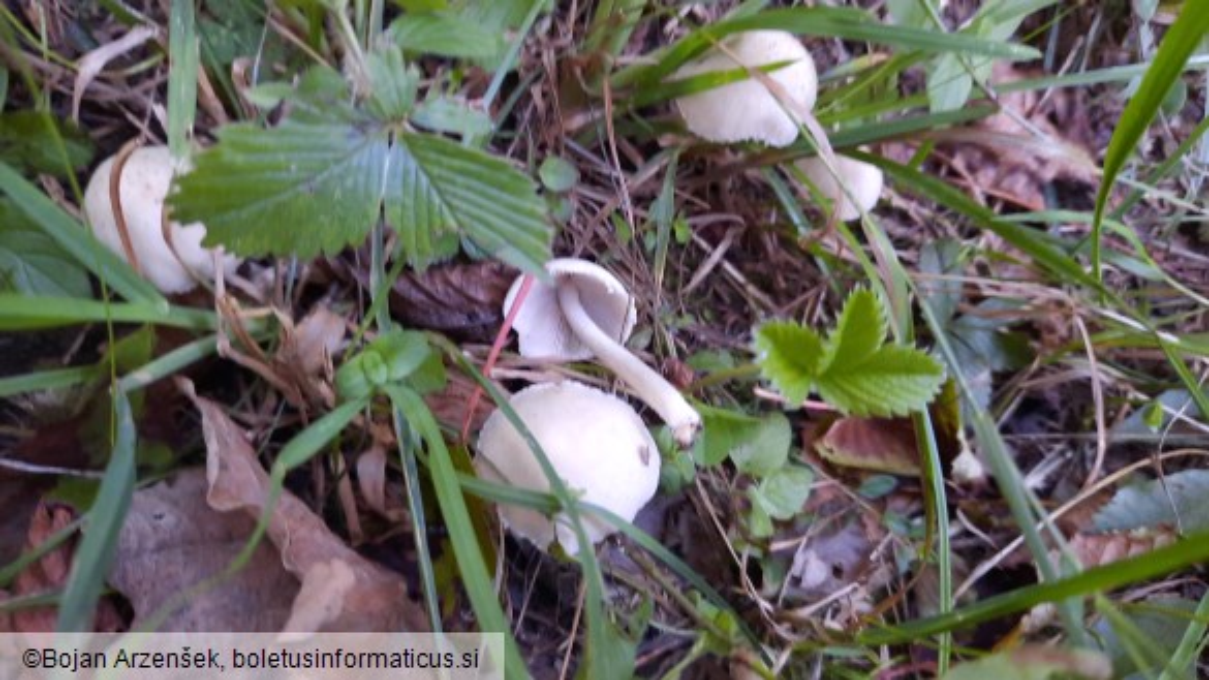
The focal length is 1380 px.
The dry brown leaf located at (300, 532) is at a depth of 27.9 cm.
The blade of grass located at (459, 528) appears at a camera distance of 26.1 cm.
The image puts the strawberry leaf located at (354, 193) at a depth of 25.8 cm.
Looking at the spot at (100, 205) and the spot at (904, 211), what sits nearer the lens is the spot at (100, 205).
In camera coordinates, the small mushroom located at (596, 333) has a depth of 31.0 cm.
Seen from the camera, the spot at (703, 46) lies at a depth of 31.8 cm.
